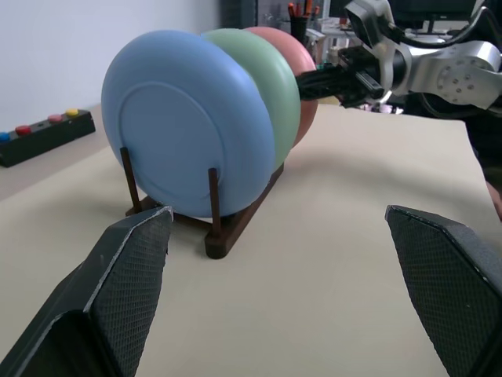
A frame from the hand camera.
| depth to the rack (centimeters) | 32 |
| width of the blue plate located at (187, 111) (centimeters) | 17 |
